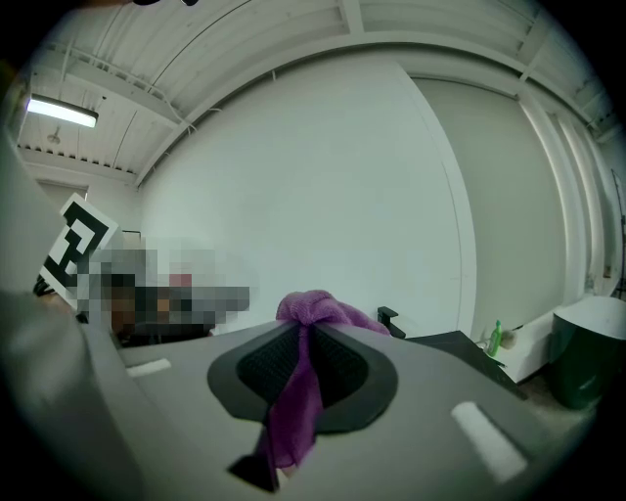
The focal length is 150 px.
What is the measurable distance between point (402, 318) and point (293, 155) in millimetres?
1063

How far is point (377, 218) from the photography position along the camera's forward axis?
65.8 centimetres

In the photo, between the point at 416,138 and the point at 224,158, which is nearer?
the point at 416,138

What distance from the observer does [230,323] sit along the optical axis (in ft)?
3.022

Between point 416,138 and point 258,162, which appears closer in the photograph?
point 416,138

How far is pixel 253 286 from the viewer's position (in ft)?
2.819

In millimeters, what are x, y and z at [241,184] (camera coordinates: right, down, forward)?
(-497, -436, 911)

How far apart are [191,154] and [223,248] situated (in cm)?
129.9

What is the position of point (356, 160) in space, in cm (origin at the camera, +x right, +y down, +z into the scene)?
(22.3, -45.1, 68.6)

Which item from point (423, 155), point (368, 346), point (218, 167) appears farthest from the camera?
point (218, 167)

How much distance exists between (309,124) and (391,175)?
1.962 feet

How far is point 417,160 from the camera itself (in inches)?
23.37

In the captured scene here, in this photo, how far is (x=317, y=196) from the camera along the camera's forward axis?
0.746 m

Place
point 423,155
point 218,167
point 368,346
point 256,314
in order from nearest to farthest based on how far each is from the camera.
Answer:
1. point 368,346
2. point 423,155
3. point 256,314
4. point 218,167

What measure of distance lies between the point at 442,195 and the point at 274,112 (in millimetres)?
1232

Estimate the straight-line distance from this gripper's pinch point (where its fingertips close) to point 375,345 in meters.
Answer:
0.057

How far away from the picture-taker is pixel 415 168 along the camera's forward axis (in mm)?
599

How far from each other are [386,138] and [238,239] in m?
1.065

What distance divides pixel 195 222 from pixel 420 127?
1.753 metres

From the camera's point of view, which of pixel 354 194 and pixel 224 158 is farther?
pixel 224 158

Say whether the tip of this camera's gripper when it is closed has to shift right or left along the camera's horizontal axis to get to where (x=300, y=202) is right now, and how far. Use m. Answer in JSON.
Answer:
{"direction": "left", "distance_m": 0.062}

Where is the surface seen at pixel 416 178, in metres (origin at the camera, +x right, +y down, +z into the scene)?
(0.502, -0.339, 0.599)

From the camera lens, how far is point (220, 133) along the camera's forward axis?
104.1 cm

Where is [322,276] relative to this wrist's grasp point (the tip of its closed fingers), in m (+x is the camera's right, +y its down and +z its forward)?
(0.051, 0.091, 0.625)

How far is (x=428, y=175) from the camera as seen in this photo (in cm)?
57.8

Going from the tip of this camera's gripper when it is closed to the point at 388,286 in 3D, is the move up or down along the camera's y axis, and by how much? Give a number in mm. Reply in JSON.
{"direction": "down", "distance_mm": 127}

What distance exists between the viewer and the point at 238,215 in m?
0.909
